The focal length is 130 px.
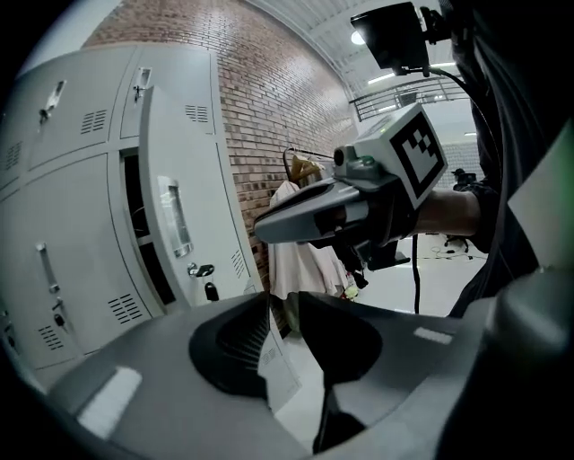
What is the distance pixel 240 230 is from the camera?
1.264ft

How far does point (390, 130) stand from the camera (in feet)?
0.22

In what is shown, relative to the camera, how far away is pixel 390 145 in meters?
0.07

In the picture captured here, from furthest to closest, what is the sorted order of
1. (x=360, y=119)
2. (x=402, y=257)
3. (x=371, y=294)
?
1. (x=360, y=119)
2. (x=371, y=294)
3. (x=402, y=257)

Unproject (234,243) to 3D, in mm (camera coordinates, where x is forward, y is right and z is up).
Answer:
(367, -149, -41)

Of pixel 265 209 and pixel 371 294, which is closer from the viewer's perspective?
pixel 265 209

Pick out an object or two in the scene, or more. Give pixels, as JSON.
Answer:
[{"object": "door", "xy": [179, 188]}]

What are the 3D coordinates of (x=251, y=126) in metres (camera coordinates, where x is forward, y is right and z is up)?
(0.853, -0.267, 0.773)

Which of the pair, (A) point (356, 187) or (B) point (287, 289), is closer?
(A) point (356, 187)

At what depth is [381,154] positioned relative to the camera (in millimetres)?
80

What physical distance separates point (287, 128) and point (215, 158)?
1.14 metres

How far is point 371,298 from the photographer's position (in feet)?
4.02

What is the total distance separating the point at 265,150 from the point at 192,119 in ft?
2.50

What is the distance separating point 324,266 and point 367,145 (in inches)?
27.59

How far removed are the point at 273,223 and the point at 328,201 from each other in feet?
0.17

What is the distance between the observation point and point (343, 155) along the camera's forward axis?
12.8cm

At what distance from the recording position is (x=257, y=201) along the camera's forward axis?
907 mm

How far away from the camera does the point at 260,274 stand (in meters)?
0.91
